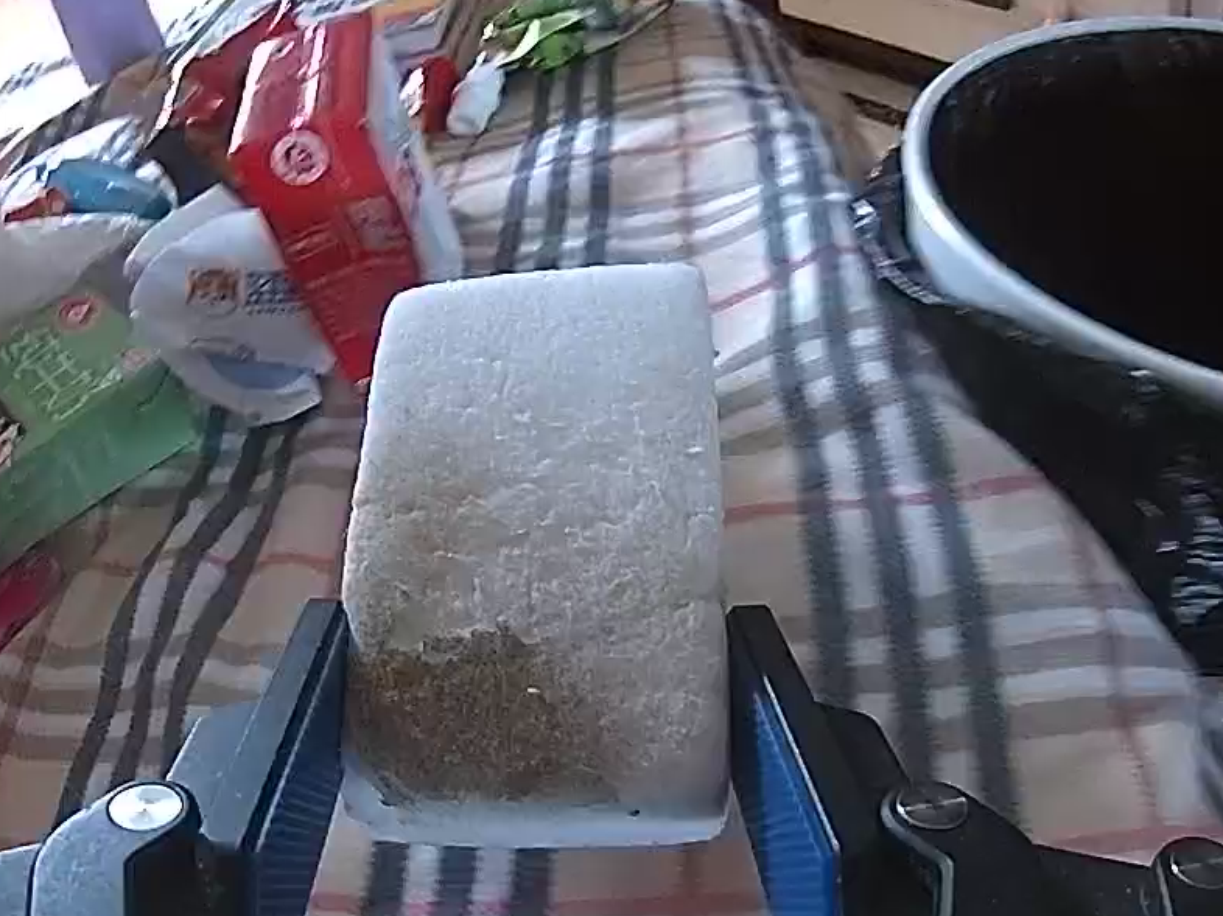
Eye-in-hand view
Is the white foam block seen at (539, 499) narrow enough to fit between gripper fingers opened all the way to 4.4in? Format: JSON
=> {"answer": true}
in the frame, does the white foam block seen at (539, 499) sit left or right of the green box seen at (63, 414)? Format: JSON
=> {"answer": "right"}
The white foam block seen at (539, 499) is staying where it is; to get the green box seen at (63, 414) there, must it go farther from the camera or closer to it? Format: JSON
=> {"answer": "closer"}
